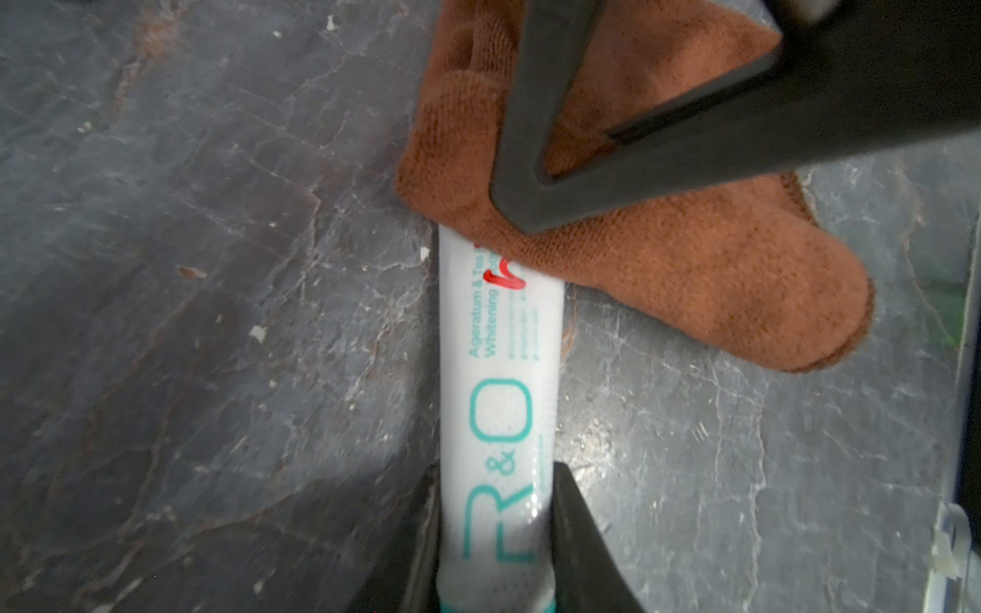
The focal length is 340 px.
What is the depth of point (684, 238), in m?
0.085
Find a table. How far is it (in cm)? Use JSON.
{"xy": [213, 266], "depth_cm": 9.8}
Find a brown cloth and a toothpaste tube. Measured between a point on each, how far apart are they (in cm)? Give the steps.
Brown cloth: pixel (691, 266), depth: about 8.8 cm
Toothpaste tube: pixel (499, 371), depth: about 8.5 cm
Offset in the image plane: about 5.5 cm
Depth offset = 8.8 - 8.5 = 0.3 cm
Distance = sqrt(offset in the image plane^2 + depth offset^2) = sqrt(5.5^2 + 0.3^2) = 5.5 cm
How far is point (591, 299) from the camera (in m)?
0.125
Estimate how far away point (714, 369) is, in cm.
12.9
